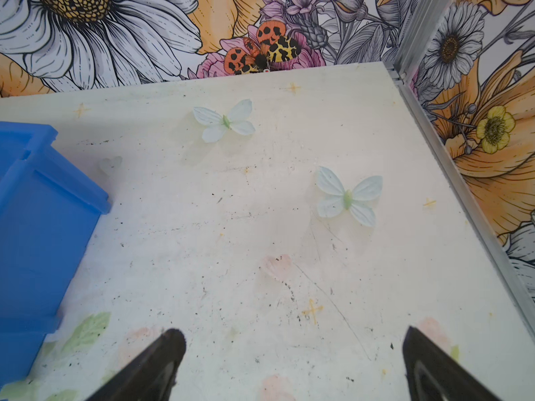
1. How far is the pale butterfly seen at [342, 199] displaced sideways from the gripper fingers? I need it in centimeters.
right by 7.9
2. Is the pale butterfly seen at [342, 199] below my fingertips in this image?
no
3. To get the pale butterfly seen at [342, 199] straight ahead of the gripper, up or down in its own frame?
down
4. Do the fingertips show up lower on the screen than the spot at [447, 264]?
yes
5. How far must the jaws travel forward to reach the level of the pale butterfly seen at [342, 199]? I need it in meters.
0.239
